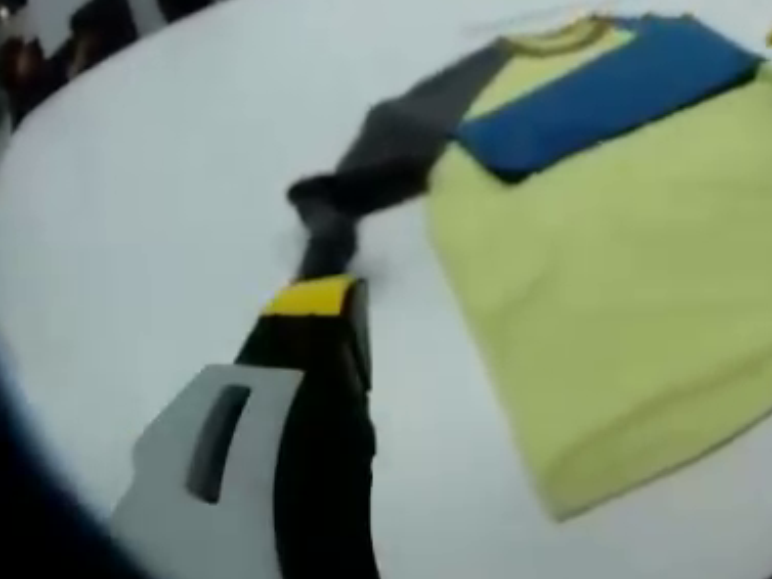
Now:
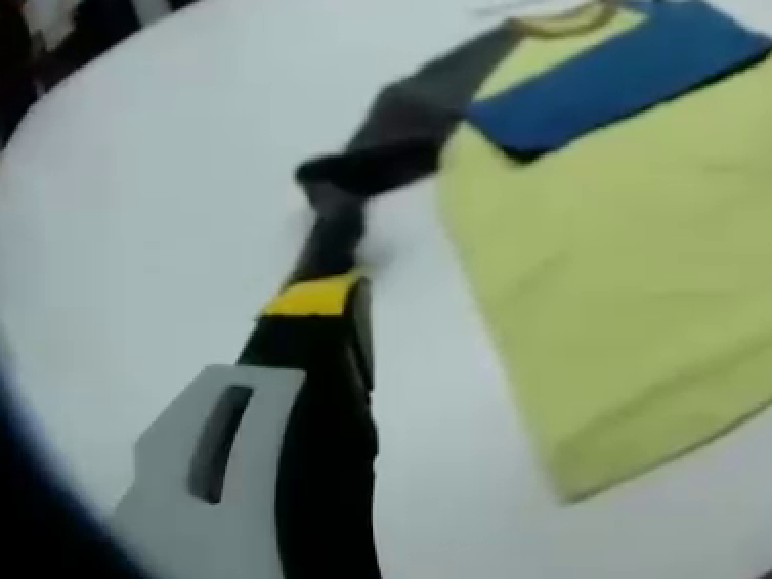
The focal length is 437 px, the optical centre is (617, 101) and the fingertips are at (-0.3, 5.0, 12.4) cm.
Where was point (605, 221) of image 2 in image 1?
[594, 241]
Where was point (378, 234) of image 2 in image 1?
[369, 253]
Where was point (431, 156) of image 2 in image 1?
[420, 177]
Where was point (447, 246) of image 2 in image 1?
[437, 266]
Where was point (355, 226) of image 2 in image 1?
[346, 245]
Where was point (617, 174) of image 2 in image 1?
[606, 194]
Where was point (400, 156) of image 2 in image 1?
[390, 177]
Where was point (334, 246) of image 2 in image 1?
[326, 264]
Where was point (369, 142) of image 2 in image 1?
[360, 161]
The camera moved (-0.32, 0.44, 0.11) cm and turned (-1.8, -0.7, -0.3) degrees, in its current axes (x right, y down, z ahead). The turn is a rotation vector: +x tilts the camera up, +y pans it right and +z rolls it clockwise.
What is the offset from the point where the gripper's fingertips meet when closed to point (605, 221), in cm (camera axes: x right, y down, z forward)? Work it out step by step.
Same point in image 1: (594, 241)
Lens distortion: small
Without the rotation = (594, 241) rotated by (1.8, 0.7, 0.3) degrees = (599, 226)
Parallax in x = 599 - 605 = -6 px, too small to triangulate
Depth by eye ≈ 26.7 cm
Right of the camera ≈ -0.8 cm
Down from the camera ≈ 7.6 cm
Offset = (right, down, depth) - fingertips = (-0.8, 7.6, 26.7) - (-0.3, 5.0, 12.4) = (-0.5, 2.6, 14.3) cm
Is that point where the fingertips would close? no
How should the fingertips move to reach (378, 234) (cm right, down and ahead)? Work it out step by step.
Same point in image 1: (369, 253)
Lens distortion: too large to triangulate
Depth by eye ≈ 25.0 cm
Right of the camera ≈ -16.0 cm
Down from the camera ≈ 8.9 cm
Offset = (right, down, depth) - fingertips = (-16.0, 8.9, 25.0) - (-0.3, 5.0, 12.4) = (-15.7, 3.9, 12.6) cm
Is that point where the fingertips would close? no
